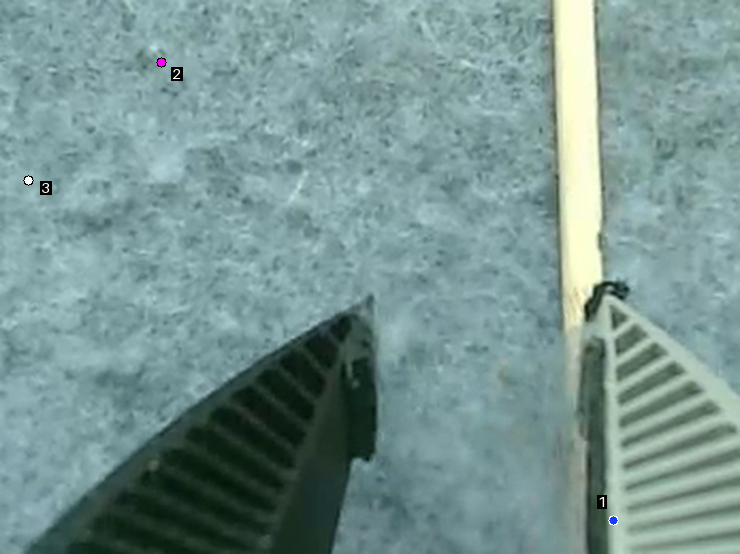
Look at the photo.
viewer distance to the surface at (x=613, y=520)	0.091 m
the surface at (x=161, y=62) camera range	0.145 m
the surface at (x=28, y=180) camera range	0.149 m
